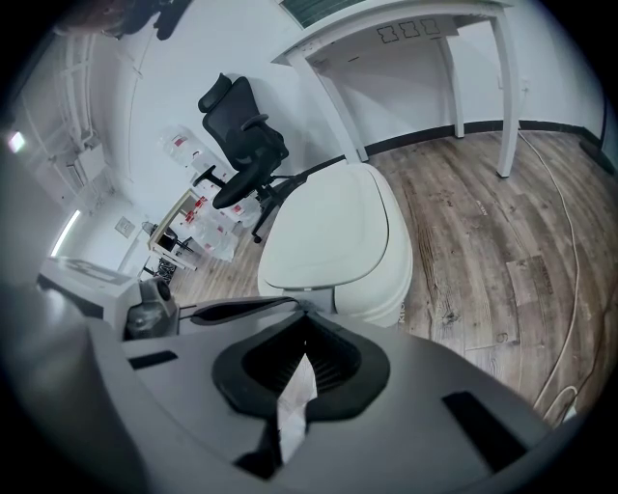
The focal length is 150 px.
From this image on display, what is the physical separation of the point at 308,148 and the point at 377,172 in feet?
3.564

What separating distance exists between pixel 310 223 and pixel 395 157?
1016 millimetres

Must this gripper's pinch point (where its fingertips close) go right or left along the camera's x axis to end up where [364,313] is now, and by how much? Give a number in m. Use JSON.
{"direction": "right", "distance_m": 0.059}

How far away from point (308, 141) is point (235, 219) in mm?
1244

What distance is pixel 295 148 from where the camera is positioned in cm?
109.1

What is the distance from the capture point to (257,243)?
1.125 metres

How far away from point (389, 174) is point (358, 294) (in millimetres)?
911

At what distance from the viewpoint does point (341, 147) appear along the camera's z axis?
52.1cm

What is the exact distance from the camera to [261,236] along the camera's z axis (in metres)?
1.145

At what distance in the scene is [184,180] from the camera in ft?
5.378

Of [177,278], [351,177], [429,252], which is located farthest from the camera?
[177,278]

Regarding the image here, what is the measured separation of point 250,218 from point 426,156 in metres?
1.502

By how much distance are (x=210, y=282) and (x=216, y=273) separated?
10.7cm

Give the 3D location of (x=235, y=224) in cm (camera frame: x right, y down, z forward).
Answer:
(-92.3, -22.4, 172.8)

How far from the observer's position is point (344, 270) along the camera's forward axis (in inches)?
5.54

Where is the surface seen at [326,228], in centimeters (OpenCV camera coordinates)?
(2.5, -1.8, 18.9)

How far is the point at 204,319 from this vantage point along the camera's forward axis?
0.093 m

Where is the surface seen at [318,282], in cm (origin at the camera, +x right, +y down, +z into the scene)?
(1.1, 4.2, 14.9)

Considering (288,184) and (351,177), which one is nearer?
(351,177)

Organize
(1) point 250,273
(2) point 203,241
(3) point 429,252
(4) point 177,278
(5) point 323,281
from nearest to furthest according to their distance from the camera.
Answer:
(5) point 323,281 < (3) point 429,252 < (1) point 250,273 < (2) point 203,241 < (4) point 177,278

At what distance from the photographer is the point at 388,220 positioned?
147 mm

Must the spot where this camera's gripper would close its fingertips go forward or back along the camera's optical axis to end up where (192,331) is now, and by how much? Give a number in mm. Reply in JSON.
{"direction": "back", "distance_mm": 32}

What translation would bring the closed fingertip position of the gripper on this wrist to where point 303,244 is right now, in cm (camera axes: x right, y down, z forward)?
(0.1, -4.9, 8.9)

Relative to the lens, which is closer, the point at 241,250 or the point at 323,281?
the point at 323,281

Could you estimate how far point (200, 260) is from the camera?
178.5 cm

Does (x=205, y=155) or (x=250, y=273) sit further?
(x=205, y=155)

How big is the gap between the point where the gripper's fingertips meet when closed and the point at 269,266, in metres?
0.113
